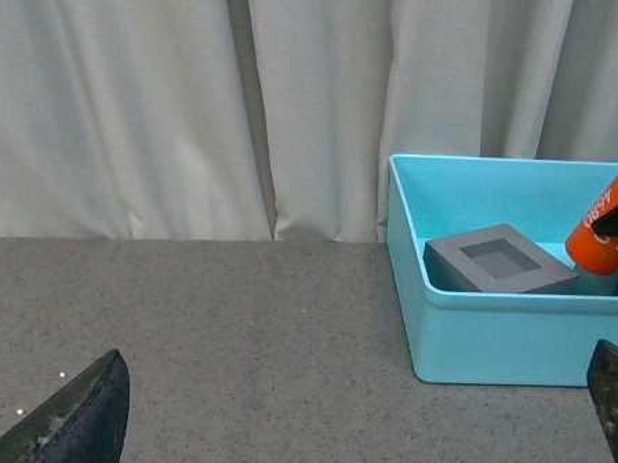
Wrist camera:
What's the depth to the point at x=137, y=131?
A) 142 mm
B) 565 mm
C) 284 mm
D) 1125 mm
B
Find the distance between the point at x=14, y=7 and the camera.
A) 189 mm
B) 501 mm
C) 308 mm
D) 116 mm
B
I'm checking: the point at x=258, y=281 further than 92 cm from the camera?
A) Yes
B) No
B
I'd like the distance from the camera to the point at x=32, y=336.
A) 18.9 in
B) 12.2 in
A
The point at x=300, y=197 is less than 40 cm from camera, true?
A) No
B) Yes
A
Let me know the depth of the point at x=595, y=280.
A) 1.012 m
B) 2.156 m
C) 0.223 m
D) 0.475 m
D
